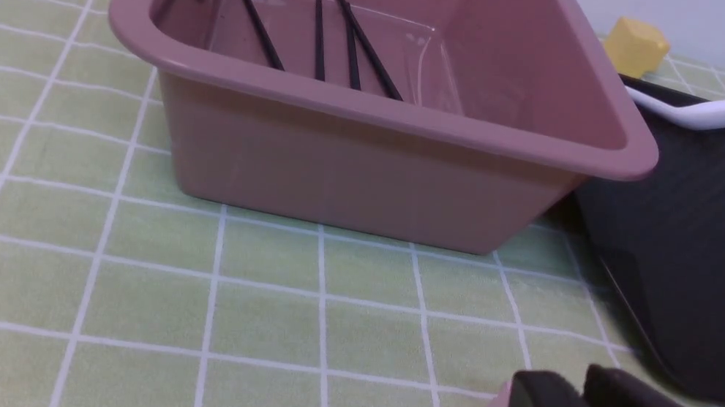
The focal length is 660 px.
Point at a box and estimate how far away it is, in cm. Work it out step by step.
Location: (393, 166)
Edges: (166, 119), (641, 119)
Apparent span = 641 - 166 = 475 px
Physical span ~ 20.8 cm
Distance = focal length * physical span / apparent span = 660 * 20.8 / 475 = 28.9 cm
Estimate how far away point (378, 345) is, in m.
0.28
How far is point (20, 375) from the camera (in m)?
0.23
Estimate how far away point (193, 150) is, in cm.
28.0
